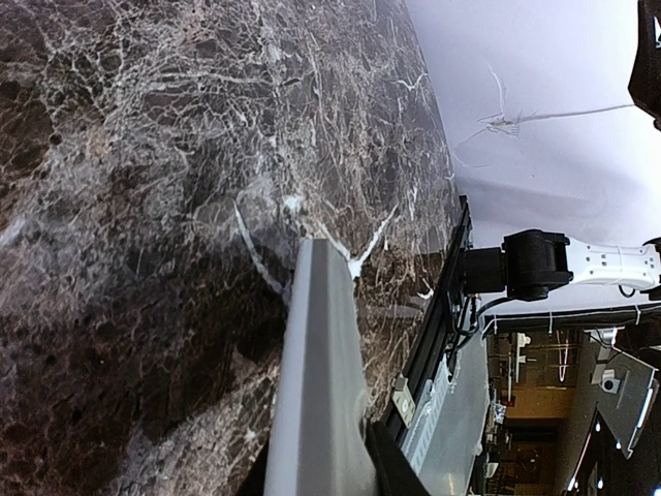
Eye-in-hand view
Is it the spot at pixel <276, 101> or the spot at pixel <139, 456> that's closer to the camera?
spot at pixel <139, 456>

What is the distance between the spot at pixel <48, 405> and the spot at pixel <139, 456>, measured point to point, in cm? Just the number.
3

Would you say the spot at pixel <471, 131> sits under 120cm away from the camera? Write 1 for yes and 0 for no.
1

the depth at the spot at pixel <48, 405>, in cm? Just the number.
7

